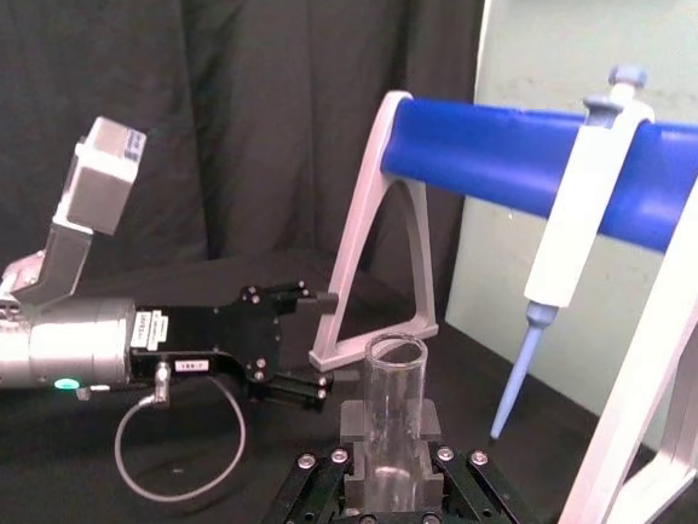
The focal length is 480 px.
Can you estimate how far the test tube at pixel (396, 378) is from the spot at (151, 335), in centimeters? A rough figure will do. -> 23 centimeters
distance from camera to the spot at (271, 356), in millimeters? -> 327 millimeters
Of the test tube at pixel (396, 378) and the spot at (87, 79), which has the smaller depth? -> the test tube at pixel (396, 378)
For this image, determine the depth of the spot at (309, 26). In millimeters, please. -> 719 millimeters
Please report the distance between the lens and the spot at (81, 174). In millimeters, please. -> 215 millimeters
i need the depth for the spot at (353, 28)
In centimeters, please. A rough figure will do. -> 75 centimeters
